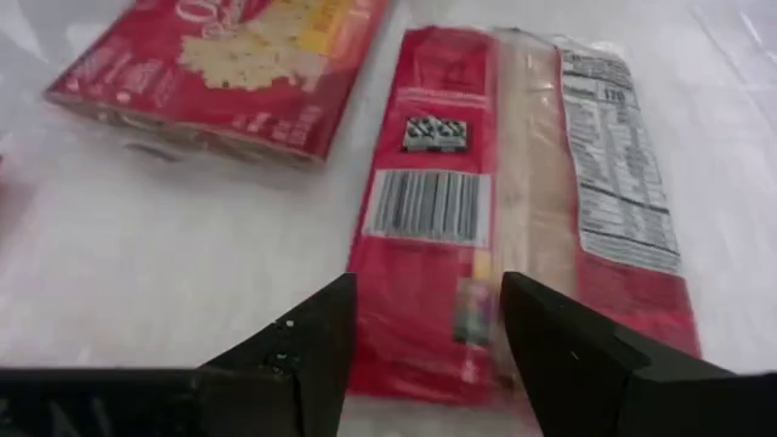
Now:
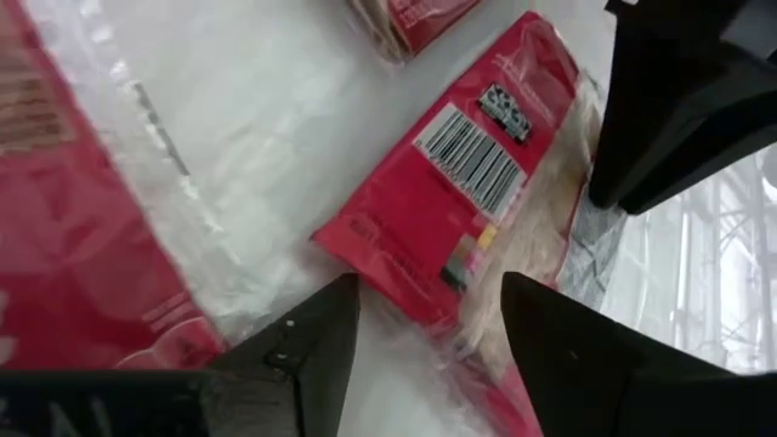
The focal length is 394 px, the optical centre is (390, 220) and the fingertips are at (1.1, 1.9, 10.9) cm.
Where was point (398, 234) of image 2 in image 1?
[398, 331]
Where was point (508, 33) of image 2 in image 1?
[400, 65]
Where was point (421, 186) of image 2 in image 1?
[393, 265]
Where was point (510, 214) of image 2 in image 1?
[494, 223]
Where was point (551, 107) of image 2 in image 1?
[481, 90]
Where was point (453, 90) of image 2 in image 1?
[377, 155]
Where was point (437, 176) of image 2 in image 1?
[401, 245]
